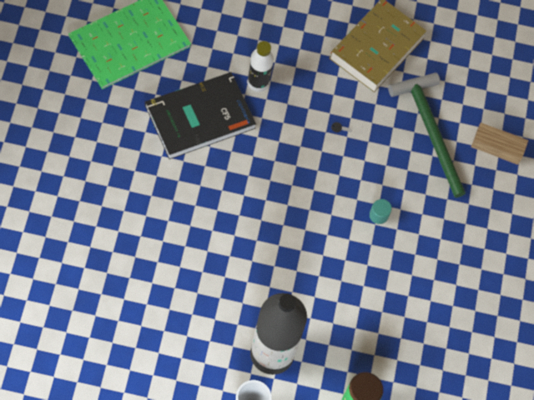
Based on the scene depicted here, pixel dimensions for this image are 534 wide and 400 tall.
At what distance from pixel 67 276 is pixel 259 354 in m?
0.429

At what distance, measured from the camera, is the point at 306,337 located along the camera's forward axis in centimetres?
272.6

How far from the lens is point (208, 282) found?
9.036ft

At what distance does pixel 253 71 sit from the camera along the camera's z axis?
287.2cm

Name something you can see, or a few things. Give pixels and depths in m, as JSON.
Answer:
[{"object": "book", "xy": [377, 45], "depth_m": 2.974}, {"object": "cylinder", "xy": [380, 212], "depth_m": 2.806}]

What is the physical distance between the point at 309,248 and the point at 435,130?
385 mm

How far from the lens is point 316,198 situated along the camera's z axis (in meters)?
2.850

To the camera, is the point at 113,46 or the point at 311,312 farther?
the point at 113,46

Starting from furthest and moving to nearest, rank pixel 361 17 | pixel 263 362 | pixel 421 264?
pixel 361 17
pixel 421 264
pixel 263 362

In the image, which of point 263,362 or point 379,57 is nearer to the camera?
point 263,362

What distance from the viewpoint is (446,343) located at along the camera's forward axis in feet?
9.007

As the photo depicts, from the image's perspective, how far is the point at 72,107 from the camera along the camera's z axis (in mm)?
2887

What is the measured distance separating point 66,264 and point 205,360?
0.344 metres

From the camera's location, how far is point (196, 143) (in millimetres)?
2854

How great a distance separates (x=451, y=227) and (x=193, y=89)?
2.033ft

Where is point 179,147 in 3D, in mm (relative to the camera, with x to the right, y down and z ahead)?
(-182, -109, 2847)

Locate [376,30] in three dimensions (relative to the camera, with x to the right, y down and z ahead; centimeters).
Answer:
(24.1, -37.3, 298.9)

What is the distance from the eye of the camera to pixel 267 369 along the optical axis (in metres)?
2.661
